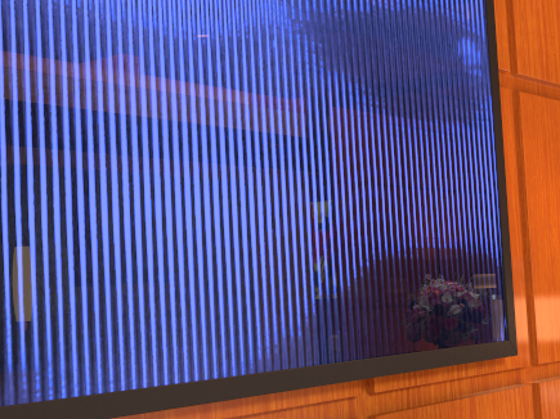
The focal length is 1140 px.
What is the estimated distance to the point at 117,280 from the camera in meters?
1.84

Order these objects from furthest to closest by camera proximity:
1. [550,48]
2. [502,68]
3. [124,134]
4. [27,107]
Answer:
[550,48] > [502,68] > [124,134] > [27,107]

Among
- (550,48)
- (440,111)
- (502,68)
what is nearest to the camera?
(440,111)

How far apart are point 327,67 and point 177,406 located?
2.66 ft

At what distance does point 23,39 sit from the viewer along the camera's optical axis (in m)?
1.72

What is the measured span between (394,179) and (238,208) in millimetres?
544

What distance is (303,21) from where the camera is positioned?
7.54 ft

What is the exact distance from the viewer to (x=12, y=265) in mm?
1673

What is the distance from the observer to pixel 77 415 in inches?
68.6

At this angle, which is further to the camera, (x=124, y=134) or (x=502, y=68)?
(x=502, y=68)

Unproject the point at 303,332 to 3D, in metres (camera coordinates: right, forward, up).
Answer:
(0.04, 2.21, -0.24)

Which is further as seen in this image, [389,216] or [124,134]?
[389,216]

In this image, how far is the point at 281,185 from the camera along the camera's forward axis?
2.20 meters

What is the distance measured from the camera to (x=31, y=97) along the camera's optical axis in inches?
67.9

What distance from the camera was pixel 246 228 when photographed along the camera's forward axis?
2.10m

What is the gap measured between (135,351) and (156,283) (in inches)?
4.8

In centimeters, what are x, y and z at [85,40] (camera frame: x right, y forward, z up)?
(-31, 182, 27)

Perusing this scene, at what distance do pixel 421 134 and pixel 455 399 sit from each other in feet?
2.15

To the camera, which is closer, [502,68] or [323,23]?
[323,23]

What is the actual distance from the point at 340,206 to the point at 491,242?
0.65 m

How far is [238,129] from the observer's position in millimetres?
2108

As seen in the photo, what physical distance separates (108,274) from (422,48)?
1.14m

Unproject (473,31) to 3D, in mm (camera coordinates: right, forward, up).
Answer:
(486, 2868, 449)
